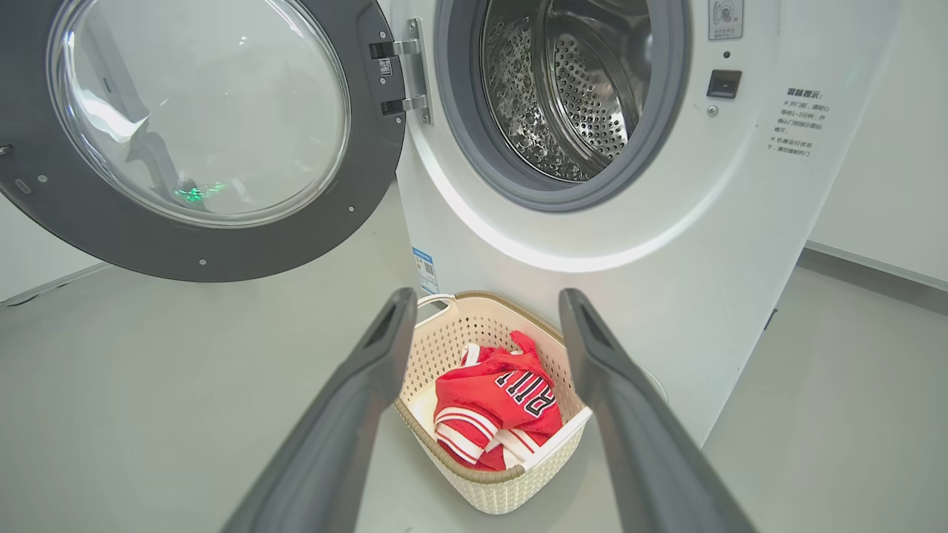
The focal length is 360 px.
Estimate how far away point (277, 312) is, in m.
0.884
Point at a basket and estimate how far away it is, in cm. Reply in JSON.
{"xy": [478, 319], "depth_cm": 61.9}
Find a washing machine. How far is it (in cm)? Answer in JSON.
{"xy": [271, 134], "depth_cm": 44.6}
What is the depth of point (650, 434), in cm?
6.6
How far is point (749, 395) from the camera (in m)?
0.589
